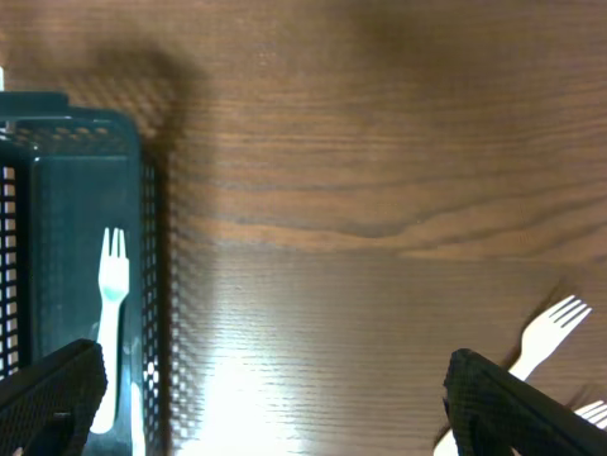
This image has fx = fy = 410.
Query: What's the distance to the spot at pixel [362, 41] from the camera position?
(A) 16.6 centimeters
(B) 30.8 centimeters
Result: (B) 30.8 centimeters
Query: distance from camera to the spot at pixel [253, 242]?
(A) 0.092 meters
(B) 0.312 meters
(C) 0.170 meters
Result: (B) 0.312 meters
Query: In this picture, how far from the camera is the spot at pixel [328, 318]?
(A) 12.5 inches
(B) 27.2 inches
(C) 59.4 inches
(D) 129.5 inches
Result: (A) 12.5 inches
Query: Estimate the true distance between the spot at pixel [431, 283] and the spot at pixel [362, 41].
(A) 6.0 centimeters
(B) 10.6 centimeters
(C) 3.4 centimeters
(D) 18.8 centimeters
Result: (D) 18.8 centimeters
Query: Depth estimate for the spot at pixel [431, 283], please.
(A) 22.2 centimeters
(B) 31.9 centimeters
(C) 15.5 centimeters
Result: (B) 31.9 centimeters
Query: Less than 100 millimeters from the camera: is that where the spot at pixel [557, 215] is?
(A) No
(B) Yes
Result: (A) No
